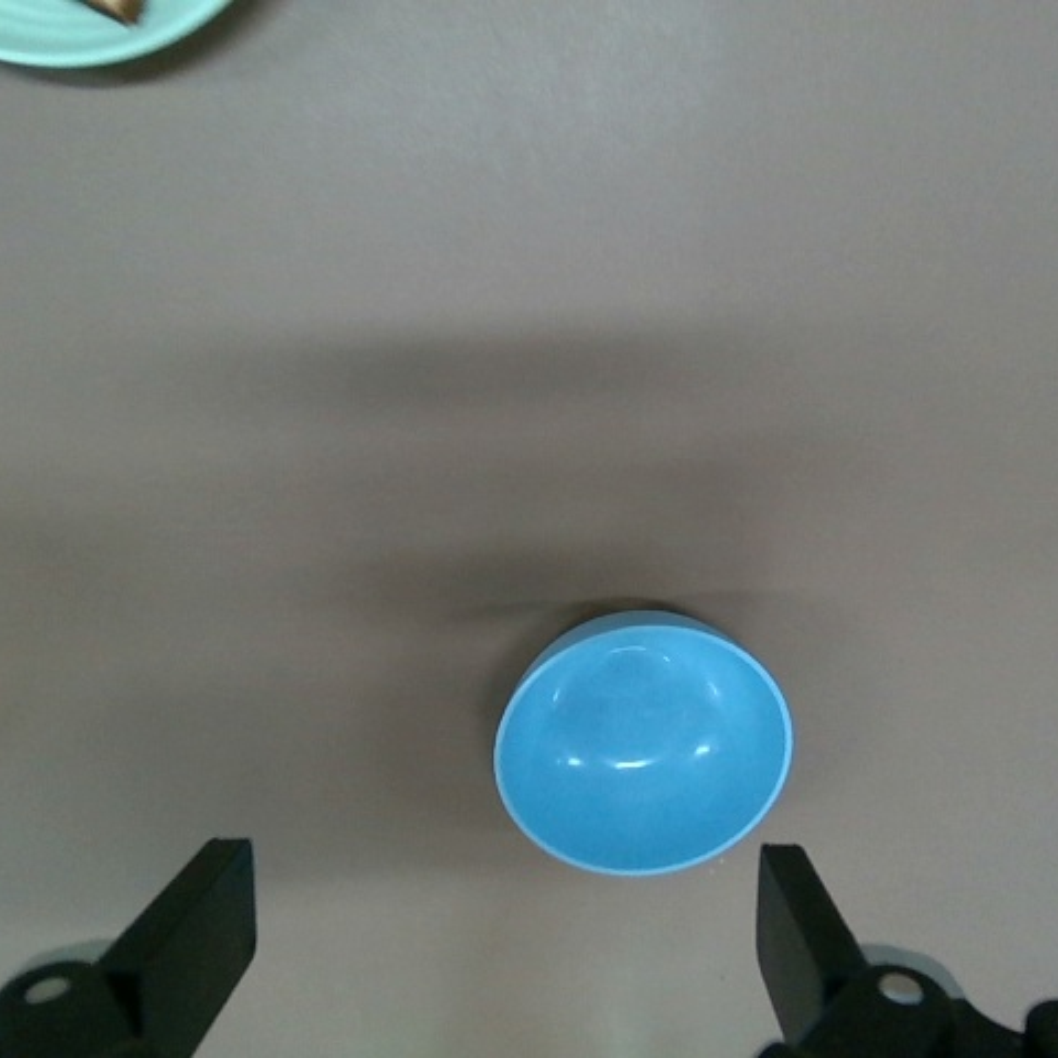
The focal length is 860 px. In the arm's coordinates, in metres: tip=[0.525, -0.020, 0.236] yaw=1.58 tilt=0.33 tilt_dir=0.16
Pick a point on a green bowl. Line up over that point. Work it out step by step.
Green bowl: at (60, 34)
Spot straight below the gripper: (513, 464)
Gap right in the picture ≈ -0.152 m
Gap up in the picture ≈ 0.169 m
Picture right, in the arm's axes = (cos(yaw), sin(yaw)) = (cos(1.58), sin(1.58)) = (-0.009, 1.000)
Picture up, in the arm's axes = (-sin(yaw), cos(yaw)) = (-1.000, -0.009)
Move = gap right * picture right + gap up * picture up = -0.152 * (-0.009, 1.000) + 0.169 * (-1.000, -0.009) = (-0.168, -0.154) m
Target = tip + move = (0.525, -0.020) + (-0.168, -0.154) = (0.357, -0.174) m
Length of the move = sqrt((-0.168)^2 + (-0.154)^2) = 0.228 m
Lined up already (within 0.02 m)? 0.228 >= 0.02, so no
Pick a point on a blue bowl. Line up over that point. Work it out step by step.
Blue bowl: at (642, 748)
Spot straight below the gripper: (513, 464)
Gap right in the picture ≈ 0.060 m
Gap up in the picture ≈ -0.147 m
Picture right, in the arm's axes = (cos(yaw), sin(yaw)) = (cos(1.58), sin(1.58)) = (-0.009, 1.000)
Picture up, in the arm's axes = (-sin(yaw), cos(yaw)) = (-1.000, -0.009)
Move = gap right * picture right + gap up * picture up = 0.060 * (-0.009, 1.000) + (-0.147) * (-1.000, -0.009) = (0.146, 0.061) m
Target = tip + move = (0.525, -0.020) + (0.146, 0.061) = (0.671, 0.041) m
Length of the move = sqrt(0.146^2 + 0.061^2) = 0.158 m
Lined up already (within 0.02 m)? 0.158 >= 0.02, so no
